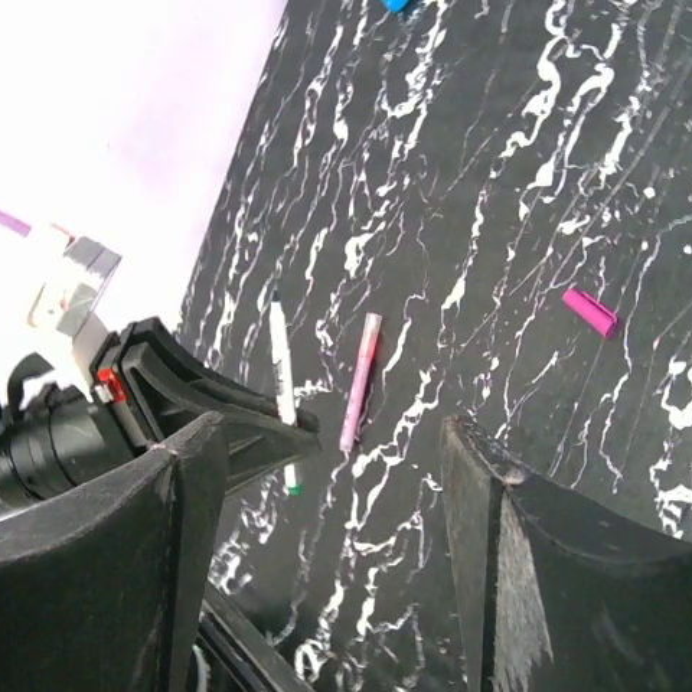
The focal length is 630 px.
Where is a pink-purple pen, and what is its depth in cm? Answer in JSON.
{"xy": [369, 339], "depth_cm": 53.5}
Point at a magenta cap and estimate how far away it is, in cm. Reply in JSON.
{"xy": [603, 320], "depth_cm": 40.1}
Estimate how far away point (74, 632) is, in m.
0.068
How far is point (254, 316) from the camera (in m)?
0.659
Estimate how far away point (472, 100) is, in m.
0.520
